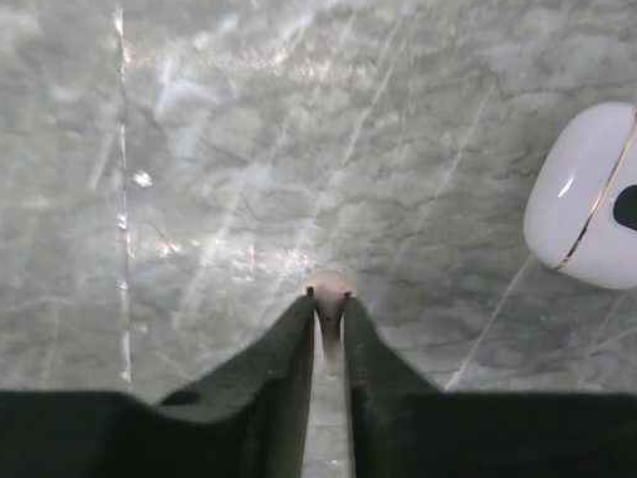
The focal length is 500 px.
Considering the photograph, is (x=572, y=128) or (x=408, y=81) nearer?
(x=572, y=128)

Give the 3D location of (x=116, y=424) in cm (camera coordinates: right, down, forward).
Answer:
(-1.7, 1.5, 4.1)

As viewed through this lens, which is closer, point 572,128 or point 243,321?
point 572,128

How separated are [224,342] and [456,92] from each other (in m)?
0.128

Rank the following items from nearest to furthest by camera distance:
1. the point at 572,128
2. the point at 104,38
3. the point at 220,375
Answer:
the point at 220,375 → the point at 572,128 → the point at 104,38

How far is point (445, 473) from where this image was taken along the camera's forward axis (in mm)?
34

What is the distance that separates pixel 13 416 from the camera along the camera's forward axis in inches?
1.34

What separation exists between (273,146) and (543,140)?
9.2 cm

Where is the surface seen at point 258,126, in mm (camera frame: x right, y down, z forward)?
(-21, -40, 177)

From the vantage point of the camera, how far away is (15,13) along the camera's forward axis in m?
0.188

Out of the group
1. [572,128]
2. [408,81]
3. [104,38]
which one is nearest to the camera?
[572,128]

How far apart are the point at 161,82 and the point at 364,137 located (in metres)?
0.077

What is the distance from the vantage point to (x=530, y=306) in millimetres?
170

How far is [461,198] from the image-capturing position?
0.167 m

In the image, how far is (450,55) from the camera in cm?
15.8

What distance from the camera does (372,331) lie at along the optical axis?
0.370 feet

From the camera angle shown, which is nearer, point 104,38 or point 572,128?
point 572,128

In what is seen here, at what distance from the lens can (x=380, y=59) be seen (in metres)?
0.163

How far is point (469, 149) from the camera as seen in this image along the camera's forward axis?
16.3cm

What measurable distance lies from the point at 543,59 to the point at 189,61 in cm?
12.0

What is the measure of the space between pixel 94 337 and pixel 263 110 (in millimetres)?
121

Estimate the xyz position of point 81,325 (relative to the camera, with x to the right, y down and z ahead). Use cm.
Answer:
(-10.0, 3.6, 21.3)

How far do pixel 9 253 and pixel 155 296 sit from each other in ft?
0.220
